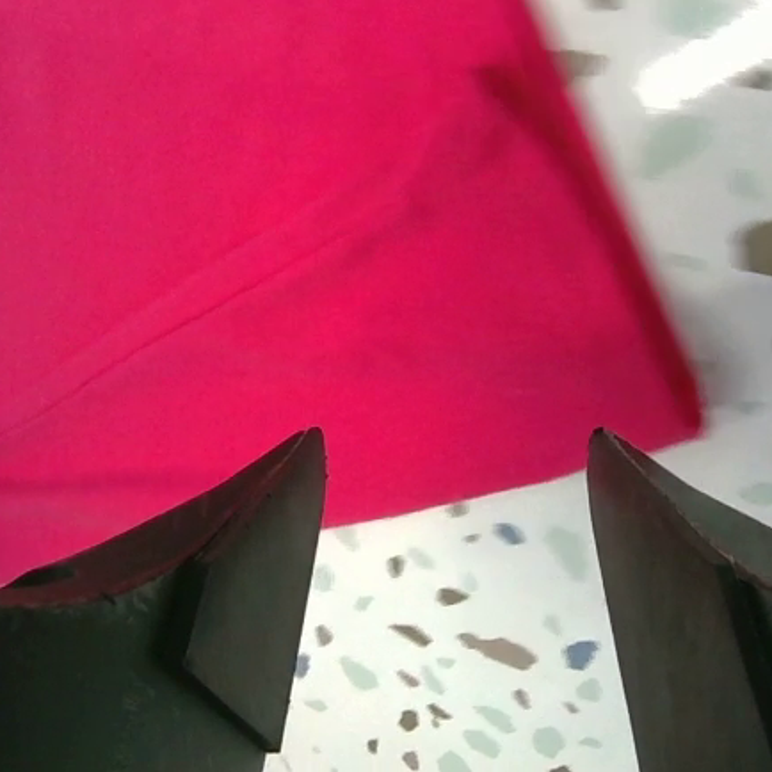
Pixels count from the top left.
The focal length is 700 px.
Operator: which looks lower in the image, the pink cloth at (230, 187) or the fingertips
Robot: The fingertips
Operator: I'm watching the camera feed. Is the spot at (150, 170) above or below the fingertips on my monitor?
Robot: Above
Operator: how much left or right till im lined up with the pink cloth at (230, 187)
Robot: Left: 8.3 cm
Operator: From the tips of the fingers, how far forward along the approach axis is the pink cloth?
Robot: 12.8 cm
